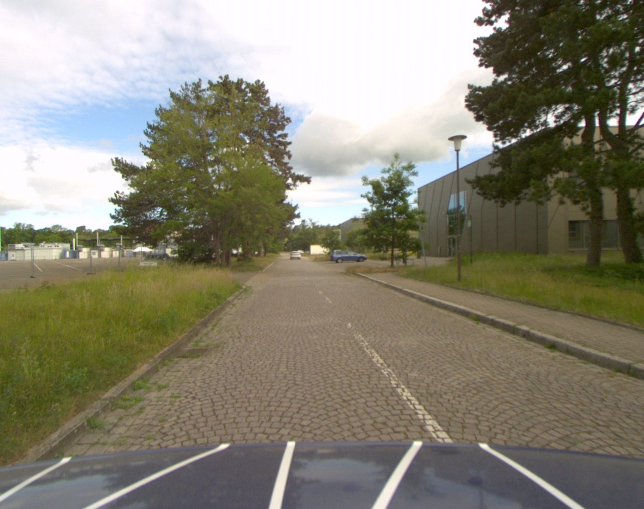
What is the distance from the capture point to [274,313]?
9934 millimetres

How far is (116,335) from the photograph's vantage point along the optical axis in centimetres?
586

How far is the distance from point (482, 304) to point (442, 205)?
39.1 meters

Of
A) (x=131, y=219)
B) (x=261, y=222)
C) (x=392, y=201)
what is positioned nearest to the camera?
(x=392, y=201)

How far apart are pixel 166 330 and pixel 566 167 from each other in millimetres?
13737

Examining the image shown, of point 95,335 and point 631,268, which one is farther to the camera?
point 631,268

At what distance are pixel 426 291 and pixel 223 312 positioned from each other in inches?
292

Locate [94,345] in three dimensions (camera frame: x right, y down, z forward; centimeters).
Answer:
(-363, 144, 566)

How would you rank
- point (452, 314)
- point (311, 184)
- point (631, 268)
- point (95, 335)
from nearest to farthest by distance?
point (95, 335) → point (452, 314) → point (631, 268) → point (311, 184)

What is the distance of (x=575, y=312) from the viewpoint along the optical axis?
8426 millimetres

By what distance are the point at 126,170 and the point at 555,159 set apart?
111 feet

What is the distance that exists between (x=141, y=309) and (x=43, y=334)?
2112 millimetres

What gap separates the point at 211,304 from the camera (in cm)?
1037

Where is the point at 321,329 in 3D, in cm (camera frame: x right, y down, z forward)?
(-4, 154, 767)

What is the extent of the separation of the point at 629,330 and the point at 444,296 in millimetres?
5693

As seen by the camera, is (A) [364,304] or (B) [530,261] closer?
(A) [364,304]

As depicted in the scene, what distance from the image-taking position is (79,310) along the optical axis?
8.16 metres

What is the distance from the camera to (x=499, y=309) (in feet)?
31.8

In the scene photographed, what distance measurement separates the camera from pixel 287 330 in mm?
7785

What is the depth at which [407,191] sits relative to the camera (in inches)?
1011

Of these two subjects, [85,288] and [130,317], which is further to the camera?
[85,288]

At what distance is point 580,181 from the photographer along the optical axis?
13.8 metres

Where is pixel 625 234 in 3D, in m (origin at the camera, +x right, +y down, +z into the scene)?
(14.35, -0.94, 19.14)
